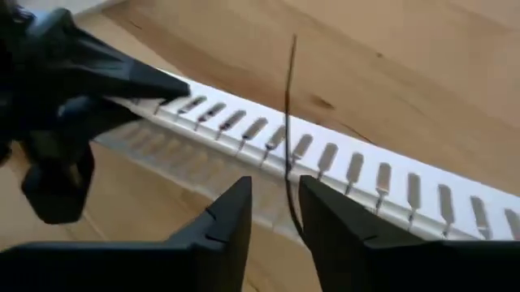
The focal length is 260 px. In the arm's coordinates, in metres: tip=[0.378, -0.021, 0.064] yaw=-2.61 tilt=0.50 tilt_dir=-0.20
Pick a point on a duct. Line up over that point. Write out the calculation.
Duct: pixel (341, 169)
Going straight down, the gripper lands at: (319, 166)
Gap right in the picture ~ 0.020 m
Gap up in the picture ~ 0.004 m
Picture right, in the arm's axes = (cos(yaw), sin(yaw)) = (cos(-2.61), sin(-2.61)) = (-0.862, -0.507)
Picture up, in the arm's axes = (-sin(yaw), cos(yaw)) = (0.507, -0.862)
Move = gap right * picture right + gap up * picture up = 0.020 * (-0.862, -0.507) + 0.004 * (0.507, -0.862) = (-0.015, -0.014) m
Target = tip + move = (0.378, -0.021) + (-0.015, -0.014) = (0.363, -0.035) m
Distance to move = sqrt((-0.015)**2 + (-0.014)**2) = 0.021 m
Lined up before moving (within 0.02 m)? 0.021 >= 0.02, so no
